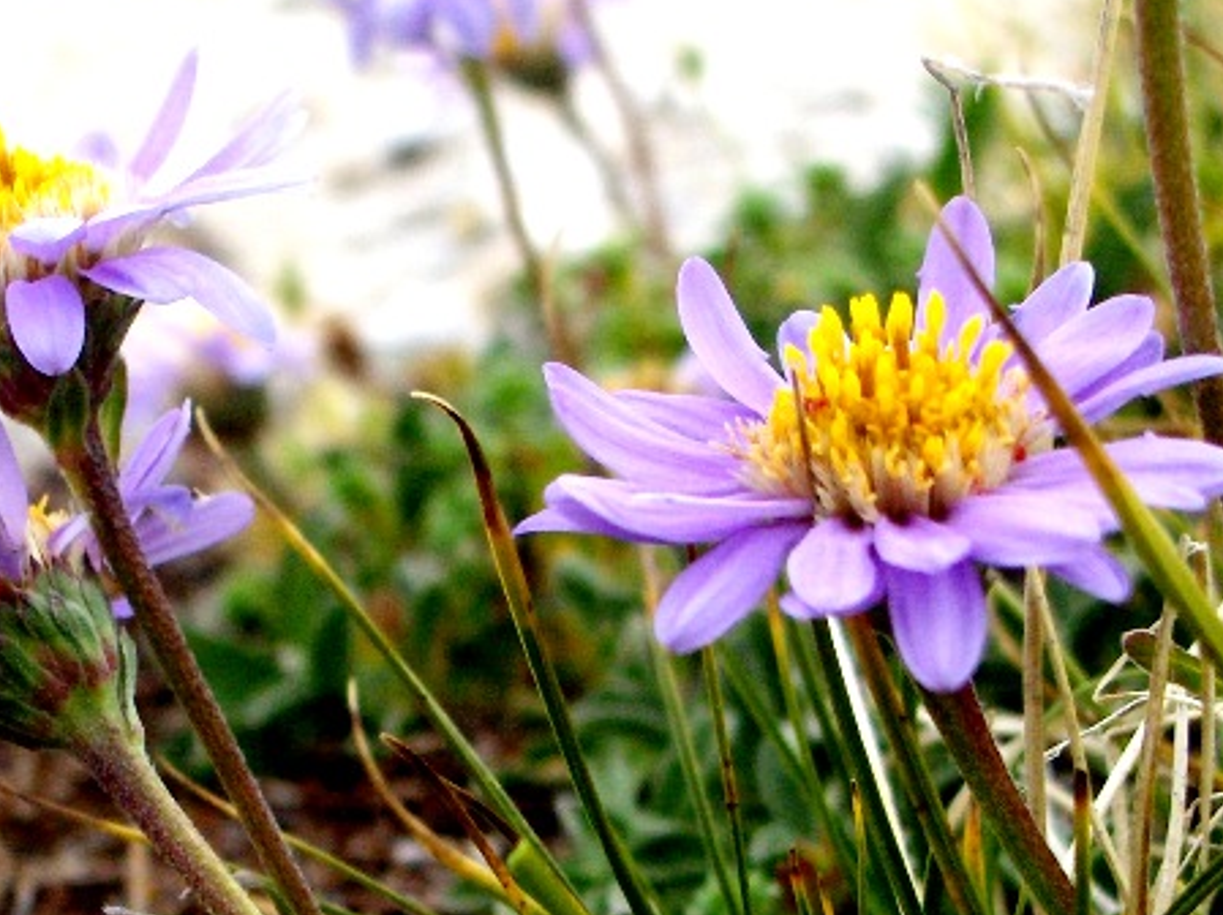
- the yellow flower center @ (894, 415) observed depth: 13.3 centimeters.
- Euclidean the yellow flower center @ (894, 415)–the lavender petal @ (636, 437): 1.2 centimeters.
